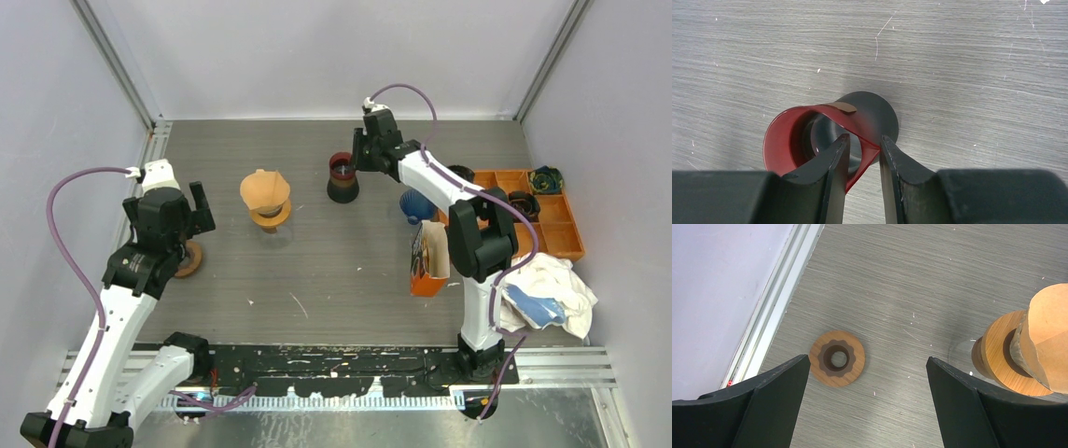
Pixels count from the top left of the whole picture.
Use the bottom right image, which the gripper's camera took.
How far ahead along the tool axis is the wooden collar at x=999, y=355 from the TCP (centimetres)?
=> 5.1 cm ahead.
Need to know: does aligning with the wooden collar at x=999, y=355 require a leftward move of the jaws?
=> No
